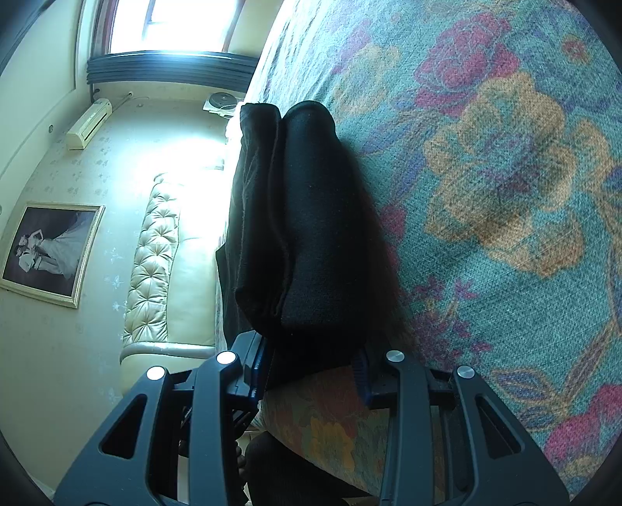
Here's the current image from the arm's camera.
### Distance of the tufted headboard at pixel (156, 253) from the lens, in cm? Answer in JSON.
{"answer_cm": 120.5}

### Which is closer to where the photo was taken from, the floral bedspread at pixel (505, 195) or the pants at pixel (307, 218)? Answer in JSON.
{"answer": "floral bedspread"}

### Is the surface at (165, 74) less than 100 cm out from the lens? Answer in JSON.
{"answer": false}

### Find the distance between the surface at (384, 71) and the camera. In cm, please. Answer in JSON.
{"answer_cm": 11.7}

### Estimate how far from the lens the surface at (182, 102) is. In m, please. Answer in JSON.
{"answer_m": 2.306}

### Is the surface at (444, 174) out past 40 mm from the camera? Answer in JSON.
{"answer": true}

